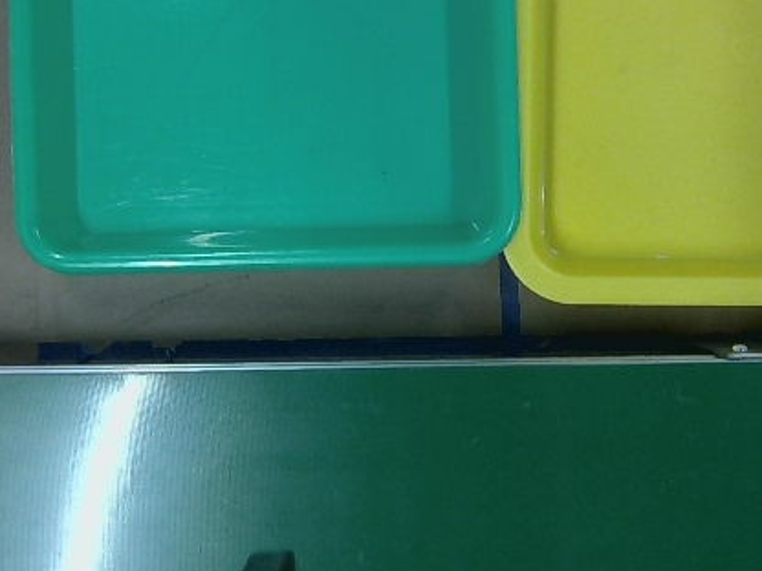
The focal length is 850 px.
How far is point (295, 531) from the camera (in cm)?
38.1
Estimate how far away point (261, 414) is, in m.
0.38
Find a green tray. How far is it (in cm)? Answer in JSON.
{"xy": [266, 8], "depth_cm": 44.0}
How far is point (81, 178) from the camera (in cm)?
43.7
